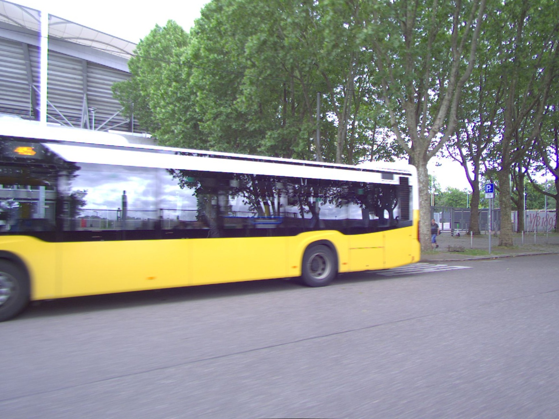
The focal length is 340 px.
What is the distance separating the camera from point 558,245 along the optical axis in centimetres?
1915

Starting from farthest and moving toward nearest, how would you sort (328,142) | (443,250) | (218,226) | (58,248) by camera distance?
1. (328,142)
2. (443,250)
3. (218,226)
4. (58,248)

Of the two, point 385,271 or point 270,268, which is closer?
point 270,268

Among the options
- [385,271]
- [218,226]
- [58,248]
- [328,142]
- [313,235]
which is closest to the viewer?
[58,248]

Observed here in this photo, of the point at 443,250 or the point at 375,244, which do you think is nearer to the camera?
the point at 375,244

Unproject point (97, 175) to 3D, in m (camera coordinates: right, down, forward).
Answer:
(-4.04, -0.72, 7.93)

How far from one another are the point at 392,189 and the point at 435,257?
20.2 ft

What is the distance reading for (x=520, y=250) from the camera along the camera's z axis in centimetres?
1612

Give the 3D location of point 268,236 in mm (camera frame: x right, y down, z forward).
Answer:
(-219, 569, 7400)

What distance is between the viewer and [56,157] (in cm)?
585

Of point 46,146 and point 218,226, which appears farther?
point 218,226

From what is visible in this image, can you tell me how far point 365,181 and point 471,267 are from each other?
4695 millimetres

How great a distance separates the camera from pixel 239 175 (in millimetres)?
7195

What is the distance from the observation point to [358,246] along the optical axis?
8.48 m

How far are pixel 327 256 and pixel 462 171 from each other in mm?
24816

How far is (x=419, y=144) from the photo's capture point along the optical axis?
1572cm

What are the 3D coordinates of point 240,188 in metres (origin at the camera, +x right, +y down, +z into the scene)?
(-1.07, -0.57, 9.74)

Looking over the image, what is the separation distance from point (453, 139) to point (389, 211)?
2375 cm

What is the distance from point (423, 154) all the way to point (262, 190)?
927 cm

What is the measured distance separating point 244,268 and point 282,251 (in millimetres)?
942

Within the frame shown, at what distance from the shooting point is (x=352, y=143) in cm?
3555

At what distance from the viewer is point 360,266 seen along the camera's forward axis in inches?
334

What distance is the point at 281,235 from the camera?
7.53m
